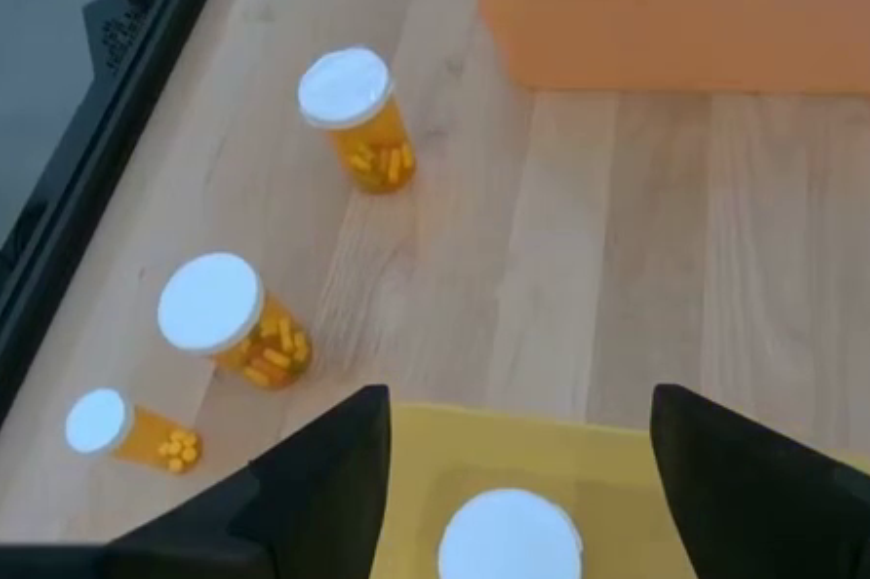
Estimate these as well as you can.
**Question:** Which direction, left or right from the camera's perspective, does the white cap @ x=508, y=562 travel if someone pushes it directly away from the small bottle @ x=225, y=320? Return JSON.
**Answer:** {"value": "right"}

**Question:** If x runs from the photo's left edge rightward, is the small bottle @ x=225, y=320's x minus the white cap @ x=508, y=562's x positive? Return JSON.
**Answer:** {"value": "no"}

